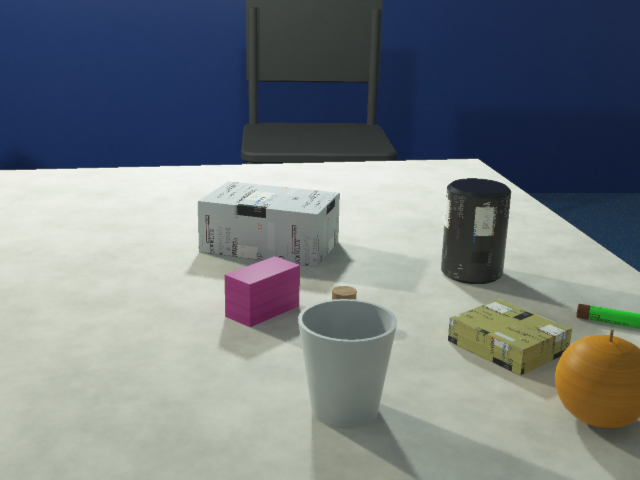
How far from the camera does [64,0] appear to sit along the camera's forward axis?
3245 millimetres

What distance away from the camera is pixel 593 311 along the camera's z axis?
877 millimetres

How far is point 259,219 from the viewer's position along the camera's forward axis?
3.330 feet

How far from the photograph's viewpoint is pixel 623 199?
3.569 metres

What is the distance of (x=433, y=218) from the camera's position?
1.204 m

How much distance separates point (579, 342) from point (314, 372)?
22.0 cm

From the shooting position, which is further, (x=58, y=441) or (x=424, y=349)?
(x=424, y=349)

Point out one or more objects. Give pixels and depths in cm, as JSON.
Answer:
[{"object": "can", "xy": [475, 230], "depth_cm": 94.8}, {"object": "box", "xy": [509, 336], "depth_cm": 78.5}]

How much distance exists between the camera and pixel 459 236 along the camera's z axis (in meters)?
0.958

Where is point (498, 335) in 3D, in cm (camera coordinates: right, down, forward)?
(16.8, 9.0, 78.6)

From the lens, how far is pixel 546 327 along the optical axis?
0.805 meters

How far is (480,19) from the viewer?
3.371 meters

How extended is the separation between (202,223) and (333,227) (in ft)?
0.546

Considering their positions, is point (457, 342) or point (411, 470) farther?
point (457, 342)

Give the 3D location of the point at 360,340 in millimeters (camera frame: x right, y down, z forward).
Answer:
(31, 77, 642)

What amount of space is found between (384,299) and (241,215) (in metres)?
0.215

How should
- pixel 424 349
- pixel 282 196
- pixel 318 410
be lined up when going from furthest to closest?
pixel 282 196 > pixel 424 349 > pixel 318 410

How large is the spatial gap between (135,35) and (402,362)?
9.197 feet
